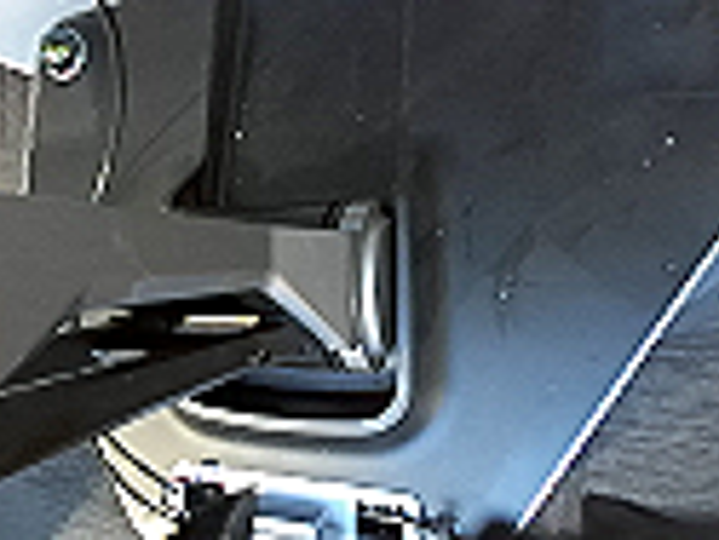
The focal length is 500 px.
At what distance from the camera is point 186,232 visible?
0.185 m

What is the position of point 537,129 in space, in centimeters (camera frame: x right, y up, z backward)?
(13.4, 10.6, -38.6)

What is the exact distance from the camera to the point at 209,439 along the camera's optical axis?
1.428 feet

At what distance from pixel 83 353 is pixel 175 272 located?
4.04 inches

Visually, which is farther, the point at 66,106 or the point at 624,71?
the point at 66,106

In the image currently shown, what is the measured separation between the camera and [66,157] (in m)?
0.516

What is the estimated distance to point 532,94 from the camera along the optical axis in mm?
390

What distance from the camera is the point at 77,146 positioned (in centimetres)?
51.3

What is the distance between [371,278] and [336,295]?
0.038 metres

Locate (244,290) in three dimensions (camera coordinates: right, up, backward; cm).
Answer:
(-5.6, -1.0, -24.0)

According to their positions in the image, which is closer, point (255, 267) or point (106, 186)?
point (255, 267)

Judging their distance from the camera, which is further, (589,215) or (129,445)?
(129,445)

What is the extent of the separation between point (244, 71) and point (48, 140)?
0.227 m

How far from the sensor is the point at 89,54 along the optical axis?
51.5cm

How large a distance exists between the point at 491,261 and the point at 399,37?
22.9 centimetres

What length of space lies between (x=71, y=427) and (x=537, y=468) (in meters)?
0.319

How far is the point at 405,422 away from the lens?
15.43 inches

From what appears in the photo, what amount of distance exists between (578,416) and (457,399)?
0.084 meters

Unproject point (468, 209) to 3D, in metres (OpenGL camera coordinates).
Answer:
(0.084, 0.047, -0.395)

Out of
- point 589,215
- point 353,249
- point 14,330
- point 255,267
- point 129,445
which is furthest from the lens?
point 129,445

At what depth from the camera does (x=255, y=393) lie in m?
0.455

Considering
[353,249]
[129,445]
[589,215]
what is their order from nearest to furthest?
[353,249]
[589,215]
[129,445]

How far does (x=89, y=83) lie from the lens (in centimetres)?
51.3
